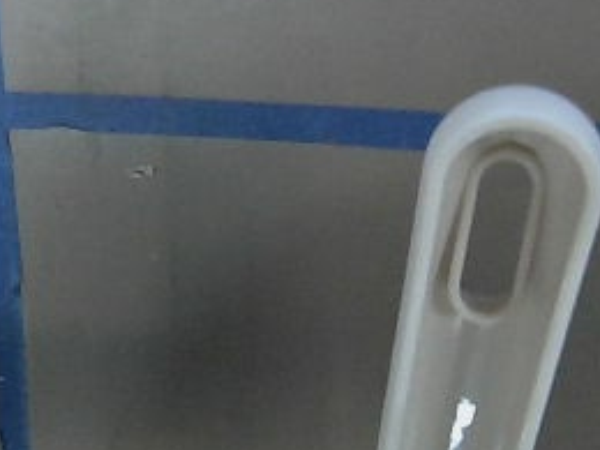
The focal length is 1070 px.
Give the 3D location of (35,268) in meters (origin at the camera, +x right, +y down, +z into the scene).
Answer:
(-0.072, 0.012, 0.295)

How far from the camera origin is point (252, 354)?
11.40 inches

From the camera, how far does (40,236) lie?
0.29 meters

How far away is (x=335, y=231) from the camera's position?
280mm

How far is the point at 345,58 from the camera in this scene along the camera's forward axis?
27.2 centimetres

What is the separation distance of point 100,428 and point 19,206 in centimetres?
6.6

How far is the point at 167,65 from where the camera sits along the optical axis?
27.9 cm

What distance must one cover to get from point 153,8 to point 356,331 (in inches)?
3.87

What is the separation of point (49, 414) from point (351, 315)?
3.62 inches

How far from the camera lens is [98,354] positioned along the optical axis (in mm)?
297

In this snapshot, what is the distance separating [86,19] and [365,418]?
12.8 cm

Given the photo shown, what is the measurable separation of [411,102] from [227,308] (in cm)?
7.4

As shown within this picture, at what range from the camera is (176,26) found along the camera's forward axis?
0.907ft

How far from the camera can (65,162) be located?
0.944 ft

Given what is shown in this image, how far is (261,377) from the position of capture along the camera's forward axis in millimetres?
290

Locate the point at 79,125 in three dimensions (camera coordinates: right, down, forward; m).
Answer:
(-0.058, -0.026, 0.285)

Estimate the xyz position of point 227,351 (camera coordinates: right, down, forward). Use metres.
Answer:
(-0.020, 0.035, 0.291)

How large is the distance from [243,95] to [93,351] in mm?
83
